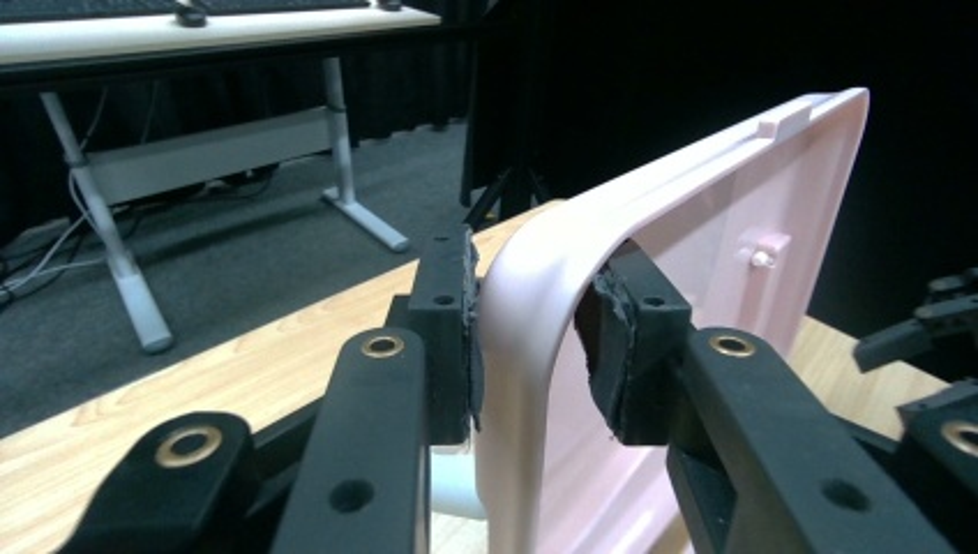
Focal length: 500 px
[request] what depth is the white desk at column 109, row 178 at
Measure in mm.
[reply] That's 1382 mm.
